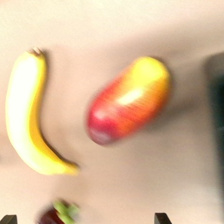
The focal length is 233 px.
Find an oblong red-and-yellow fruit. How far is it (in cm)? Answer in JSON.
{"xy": [128, 100], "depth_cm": 24.4}
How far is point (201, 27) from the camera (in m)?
0.244
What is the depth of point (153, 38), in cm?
25.9
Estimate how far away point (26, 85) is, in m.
0.289
